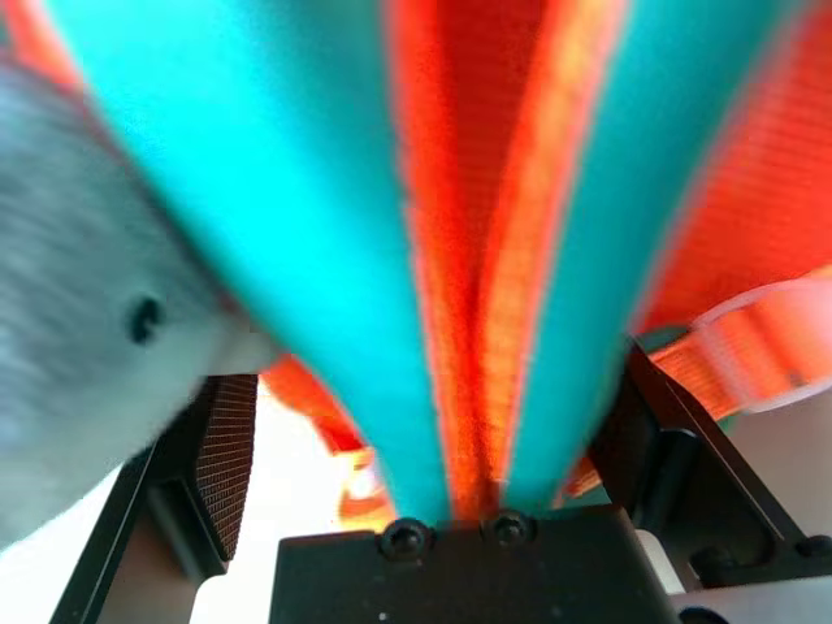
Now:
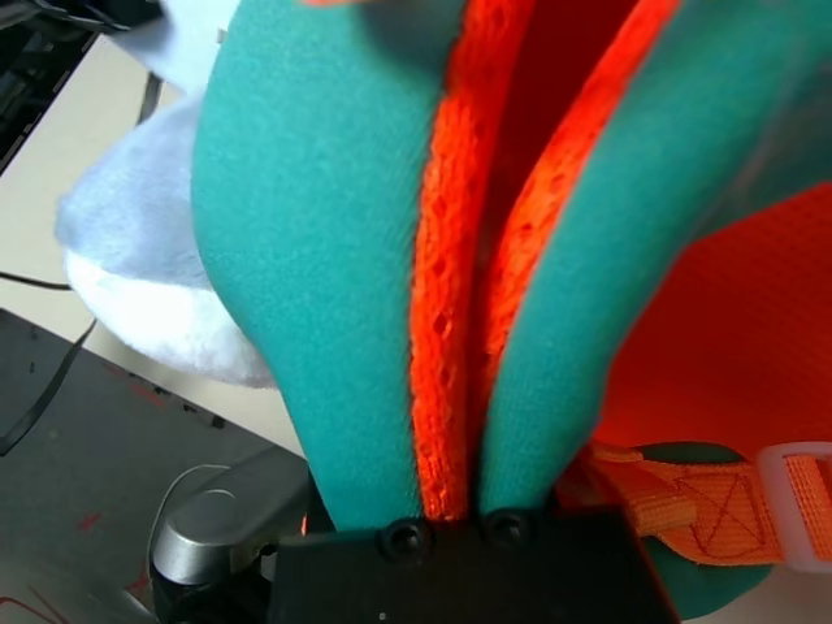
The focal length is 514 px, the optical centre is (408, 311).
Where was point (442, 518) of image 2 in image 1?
moved
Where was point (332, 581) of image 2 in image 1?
on the gripper
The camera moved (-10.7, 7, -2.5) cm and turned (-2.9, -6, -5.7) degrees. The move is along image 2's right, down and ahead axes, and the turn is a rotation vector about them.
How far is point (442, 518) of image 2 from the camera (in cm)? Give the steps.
Same point in image 1: it moved, so can't triangulate
Depth by eye ≈ 7.5 cm
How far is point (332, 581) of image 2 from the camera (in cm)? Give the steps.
Same point in image 1: it moves with the camera, so can't triangulate
Depth by eye ≈ 6.7 cm
